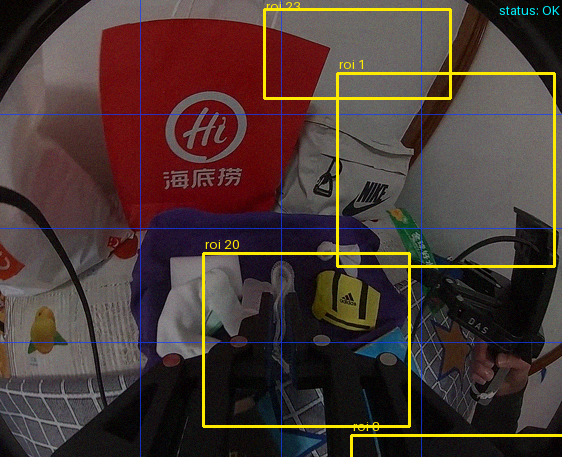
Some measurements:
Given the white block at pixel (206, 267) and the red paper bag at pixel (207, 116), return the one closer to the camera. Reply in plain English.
The red paper bag, I think.
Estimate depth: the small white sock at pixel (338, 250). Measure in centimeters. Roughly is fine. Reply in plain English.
I'd say 33 cm.
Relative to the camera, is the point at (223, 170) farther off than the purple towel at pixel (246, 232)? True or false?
false
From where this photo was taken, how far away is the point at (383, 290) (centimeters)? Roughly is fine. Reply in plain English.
Depth: 31 cm.
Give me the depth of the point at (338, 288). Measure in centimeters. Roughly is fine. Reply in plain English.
Roughly 29 cm from the viewpoint.
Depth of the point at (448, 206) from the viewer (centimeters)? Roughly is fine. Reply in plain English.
51 cm or so.
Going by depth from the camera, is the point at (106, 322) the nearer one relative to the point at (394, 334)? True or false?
true
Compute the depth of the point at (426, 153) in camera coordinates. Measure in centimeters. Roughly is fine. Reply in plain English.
53 cm or so.
